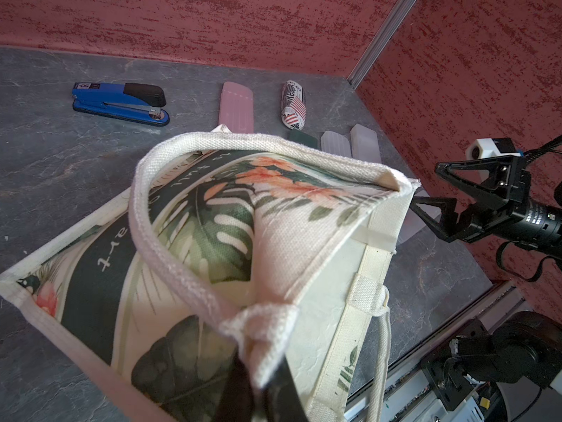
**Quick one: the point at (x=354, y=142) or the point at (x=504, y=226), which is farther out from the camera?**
The point at (x=354, y=142) is more distant.

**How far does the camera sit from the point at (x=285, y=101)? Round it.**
Roughly 59 centimetres from the viewpoint.

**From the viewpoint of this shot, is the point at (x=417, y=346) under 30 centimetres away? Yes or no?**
no

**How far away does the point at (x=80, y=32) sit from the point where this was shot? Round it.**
The camera is 44 centimetres from the point at (x=80, y=32).

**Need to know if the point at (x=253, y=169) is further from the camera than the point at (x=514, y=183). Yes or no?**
no

